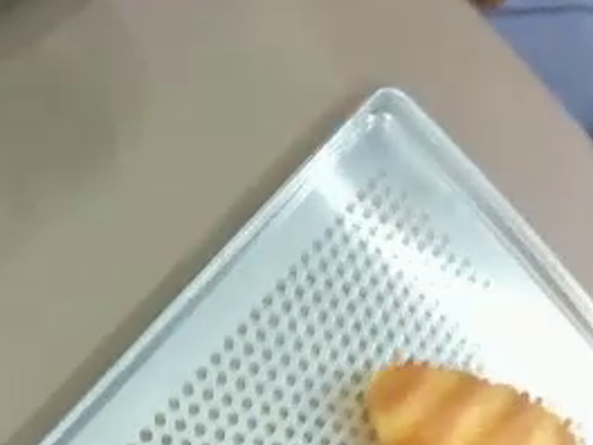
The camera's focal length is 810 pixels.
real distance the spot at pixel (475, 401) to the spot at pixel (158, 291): 5.2 inches.
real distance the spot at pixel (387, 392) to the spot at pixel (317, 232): 2.9 inches.
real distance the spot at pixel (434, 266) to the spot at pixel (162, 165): 5.0 inches.
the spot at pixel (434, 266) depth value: 14.2 inches.
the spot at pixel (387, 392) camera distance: 12.3 inches.
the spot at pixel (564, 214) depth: 15.7 inches.
